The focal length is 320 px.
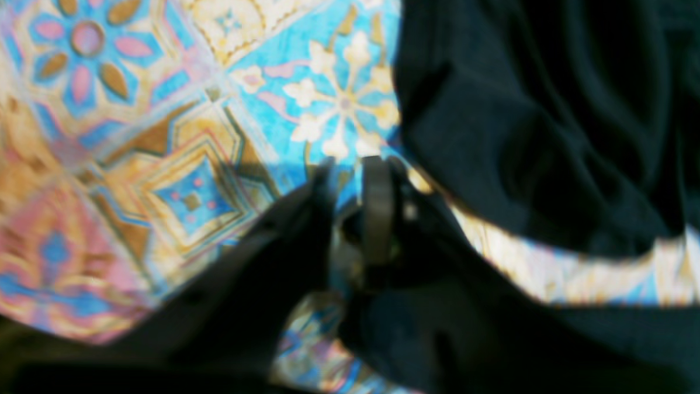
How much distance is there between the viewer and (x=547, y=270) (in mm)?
168

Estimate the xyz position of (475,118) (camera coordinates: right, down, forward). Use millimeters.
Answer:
(63, -39, 156)

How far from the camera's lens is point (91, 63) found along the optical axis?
155mm

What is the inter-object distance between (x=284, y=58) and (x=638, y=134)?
0.18 metres

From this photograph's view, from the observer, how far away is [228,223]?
16.4cm

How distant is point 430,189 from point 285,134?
7.8 centimetres

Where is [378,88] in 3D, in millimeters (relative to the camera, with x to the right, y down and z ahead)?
(14, -54, 156)

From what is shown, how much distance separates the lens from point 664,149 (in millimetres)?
154

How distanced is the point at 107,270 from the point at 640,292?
0.937ft

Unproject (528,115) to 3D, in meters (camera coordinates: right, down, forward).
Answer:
(0.088, -0.040, 0.153)

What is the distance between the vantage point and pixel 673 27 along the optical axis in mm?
148

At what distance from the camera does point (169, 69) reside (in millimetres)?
156

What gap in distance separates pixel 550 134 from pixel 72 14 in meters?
0.24

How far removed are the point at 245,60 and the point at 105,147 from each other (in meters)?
0.08

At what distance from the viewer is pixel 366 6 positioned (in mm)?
152

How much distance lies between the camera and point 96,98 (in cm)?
15.7

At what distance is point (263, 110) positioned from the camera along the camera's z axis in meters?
0.16

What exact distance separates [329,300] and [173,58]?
14.1cm
